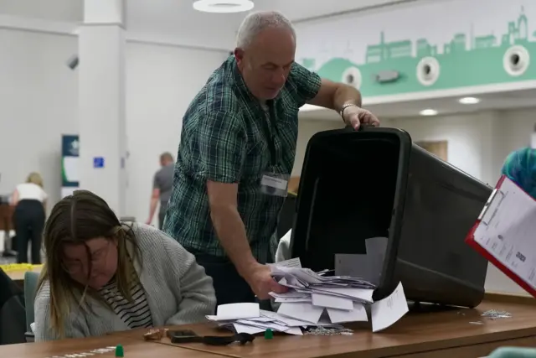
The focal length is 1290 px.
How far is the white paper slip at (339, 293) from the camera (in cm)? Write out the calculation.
Endpoints: (311, 291), (372, 296)
True size ≈ 14.2 cm
Size in pixels = √((372 - 311)² + (296 - 291)²) = 61 px
Distance from the camera = focal length × true size / size in pixels = 1290 × 14.2 / 61 = 300.3 cm
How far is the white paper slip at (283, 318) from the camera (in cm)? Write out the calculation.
Endpoints: (260, 310), (310, 325)
True size ≈ 11.7 cm
Size in pixels = √((310 - 260)² + (325 - 310)²) = 52 px
Distance from the camera = focal length × true size / size in pixels = 1290 × 11.7 / 52 = 290.2 cm
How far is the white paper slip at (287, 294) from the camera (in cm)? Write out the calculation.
Endpoints: (269, 293), (310, 294)
True size ≈ 9.6 cm
Size in pixels = √((310 - 269)² + (294 - 293)²) = 41 px
Distance from the camera = focal length × true size / size in pixels = 1290 × 9.6 / 41 = 302.0 cm
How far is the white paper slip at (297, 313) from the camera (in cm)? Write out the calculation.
Endpoints: (279, 306), (321, 315)
True size ≈ 9.7 cm
Size in pixels = √((321 - 279)² + (315 - 306)²) = 43 px
Distance from the camera = focal length × true size / size in pixels = 1290 × 9.7 / 43 = 291.0 cm
